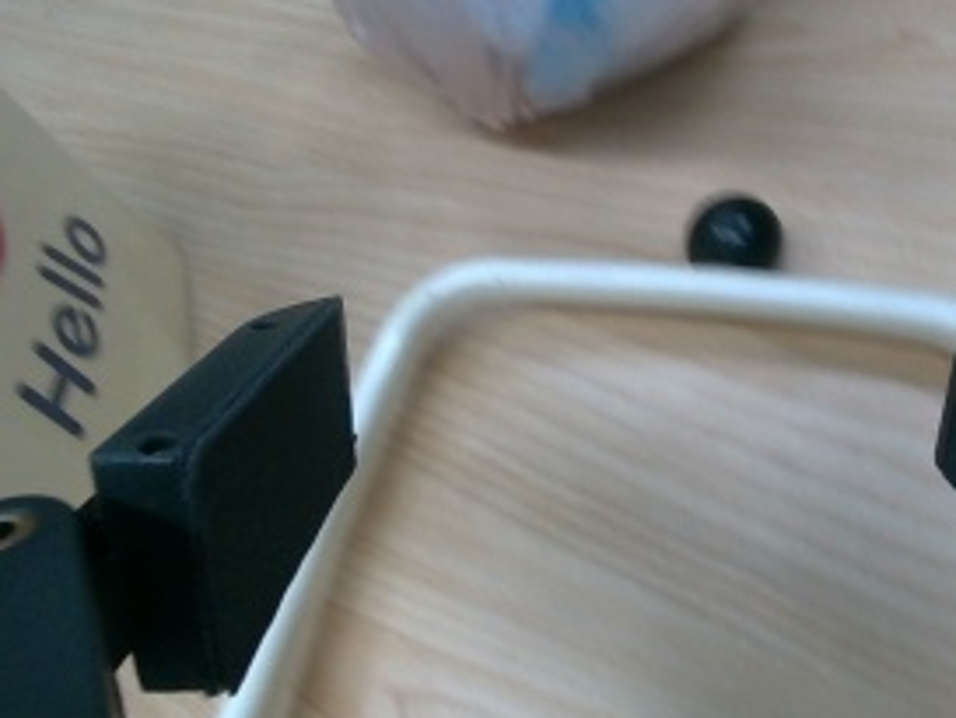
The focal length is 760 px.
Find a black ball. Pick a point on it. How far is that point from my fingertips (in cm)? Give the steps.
Where the fingertips would meet: at (629, 352), depth ≈ 11.2 cm
Black ball: at (733, 239), depth ≈ 18.8 cm
Forward = object depth − fingertip depth = 18.8 − 11.2 = 7.6 cm
Right of the fingertips ≈ 3.2 cm
Down from the fingertips ≈ -2.3 cm
Straight-line distance = √(forward² + right² + down²) = √(7.6² + 3.2² + (-2.3)²) = 8.6 cm
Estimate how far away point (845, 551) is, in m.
0.16
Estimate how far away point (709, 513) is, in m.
0.17
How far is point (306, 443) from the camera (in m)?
0.09
